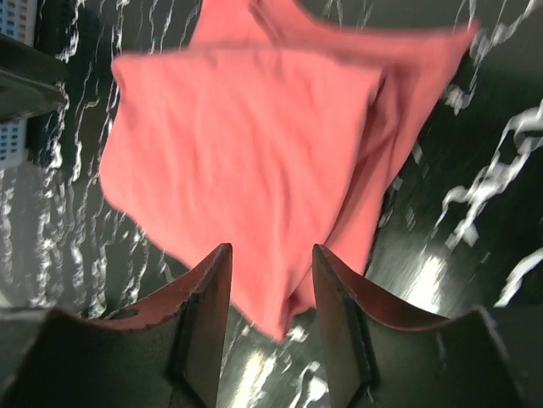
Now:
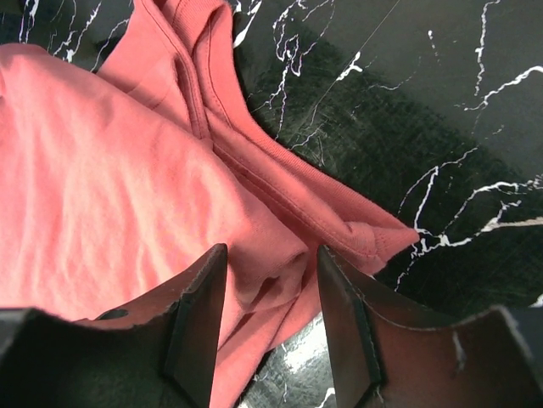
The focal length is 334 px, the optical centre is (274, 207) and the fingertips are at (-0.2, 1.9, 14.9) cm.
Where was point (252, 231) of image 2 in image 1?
[349, 74]
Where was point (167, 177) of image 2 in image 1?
[274, 78]
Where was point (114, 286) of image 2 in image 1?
[254, 179]
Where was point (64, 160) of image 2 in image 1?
[189, 108]
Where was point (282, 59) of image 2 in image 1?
out of view
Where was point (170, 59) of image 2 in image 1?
[247, 6]
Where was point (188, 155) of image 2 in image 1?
[284, 54]
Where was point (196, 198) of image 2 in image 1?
[300, 80]
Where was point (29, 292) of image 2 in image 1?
[189, 213]
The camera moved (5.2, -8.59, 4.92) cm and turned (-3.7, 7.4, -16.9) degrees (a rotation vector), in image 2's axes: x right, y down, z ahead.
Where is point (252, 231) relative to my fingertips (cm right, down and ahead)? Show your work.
Same point in image 1: (349, 74)
Lens distortion: small
Corrected for the turn = (349, 74) rotated by (3.7, -7.4, 16.9) degrees = (345, 74)
Disparity in y = 74 - 231 = -157 px
Pixels from centre = 74 - 207 = -133 px
Depth = (focal length * move down - pixels from centre * move ahead) / disparity = (334 * (-8.59) - (-133) * 4.92) / (-157) = (-2869.06 - (-654.36)) / (-157) = -2214.7 / (-157) = 14.1 cm
Right of the camera = (x - centre x) * depth / focal length = (252 - 274) * 14.1 / 334 = -0.9 cm
Down from the camera = (y - centre y) * depth / focal length = (231 - 207) * 14.1 / 334 = 1.0 cm
Offset = (right, down, depth) - fingertips = (-0.9, 1.0, 14.1) - (-0.2, 1.9, 14.9) = (-0.7, -0.9, -0.8) cm
If I closed now, would that point be between the fingertips? maybe
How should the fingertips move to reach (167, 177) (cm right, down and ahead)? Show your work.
Same point in image 1: (274, 78)
Lens distortion: small
Corrected for the turn = (274, 78) rotated by (3.7, -7.4, 16.9) degrees = (273, 52)
Disparity in y = 52 - 177 = -125 px
Pixels from centre = 52 - 207 = -155 px
Depth = (focal length * move down - pixels from centre * move ahead) / disparity = (334 * (-8.59) - (-155) * 4.92) / (-125) = (-2869.06 - (-762.6)) / (-125) = -2106.46 / (-125) = 16.9 cm
Right of the camera = (x - centre x) * depth / focal length = (167 - 274) * 16.9 / 334 = -5.4 cm
Down from the camera = (y - centre y) * depth / focal length = (177 - 207) * 16.9 / 334 = -1.5 cm
Offset = (right, down, depth) - fingertips = (-5.4, -1.5, 16.9) - (-0.2, 1.9, 14.9) = (-5.2, -3.4, 2.0) cm
If I closed now, would that point be between the fingertips? no
